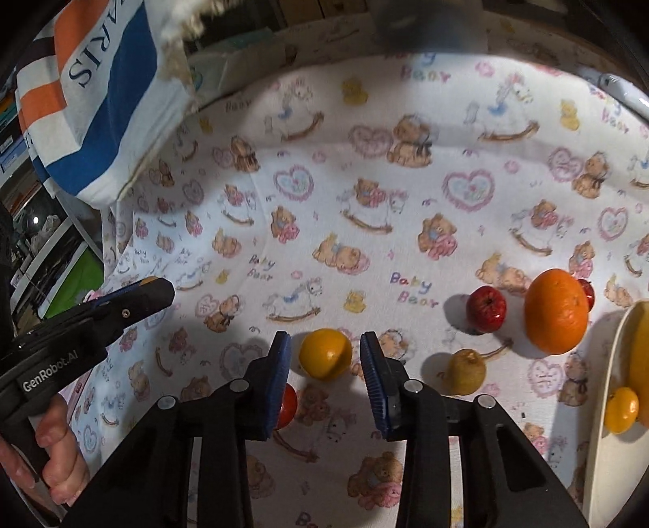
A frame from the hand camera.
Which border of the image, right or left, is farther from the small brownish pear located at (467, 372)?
left
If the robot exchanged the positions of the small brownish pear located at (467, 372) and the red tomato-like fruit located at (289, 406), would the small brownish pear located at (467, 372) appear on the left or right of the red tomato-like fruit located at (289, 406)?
left
